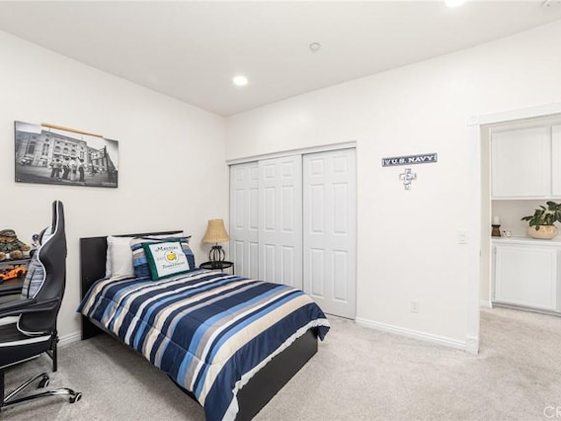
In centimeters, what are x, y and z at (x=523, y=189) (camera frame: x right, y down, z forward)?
(324, -28, 340)

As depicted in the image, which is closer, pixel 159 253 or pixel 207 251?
pixel 159 253

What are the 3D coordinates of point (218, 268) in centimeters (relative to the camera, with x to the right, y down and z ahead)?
(-86, 81, 380)

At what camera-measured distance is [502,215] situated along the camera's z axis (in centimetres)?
383

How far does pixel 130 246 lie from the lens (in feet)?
9.56

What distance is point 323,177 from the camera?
134 inches

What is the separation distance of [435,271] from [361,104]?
6.46 feet

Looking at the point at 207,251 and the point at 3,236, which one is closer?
the point at 3,236

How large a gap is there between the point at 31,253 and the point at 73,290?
0.70 metres

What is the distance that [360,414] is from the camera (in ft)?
5.56

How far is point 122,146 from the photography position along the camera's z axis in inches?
124

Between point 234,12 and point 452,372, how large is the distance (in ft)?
10.9

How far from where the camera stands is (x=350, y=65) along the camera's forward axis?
2.78 m

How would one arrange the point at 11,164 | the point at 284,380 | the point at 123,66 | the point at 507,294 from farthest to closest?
1. the point at 507,294
2. the point at 123,66
3. the point at 11,164
4. the point at 284,380

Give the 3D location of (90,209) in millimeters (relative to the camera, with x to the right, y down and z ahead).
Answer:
(-1980, -16, 2885)

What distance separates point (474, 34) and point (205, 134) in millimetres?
3346

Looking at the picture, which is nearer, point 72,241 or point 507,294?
point 72,241

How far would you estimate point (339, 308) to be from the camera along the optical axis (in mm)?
3293

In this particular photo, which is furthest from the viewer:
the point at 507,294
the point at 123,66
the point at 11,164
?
the point at 507,294

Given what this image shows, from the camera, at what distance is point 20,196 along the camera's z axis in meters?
2.46

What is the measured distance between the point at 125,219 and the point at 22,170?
978mm

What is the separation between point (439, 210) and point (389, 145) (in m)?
0.84

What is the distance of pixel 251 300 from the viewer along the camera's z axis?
2.14 meters
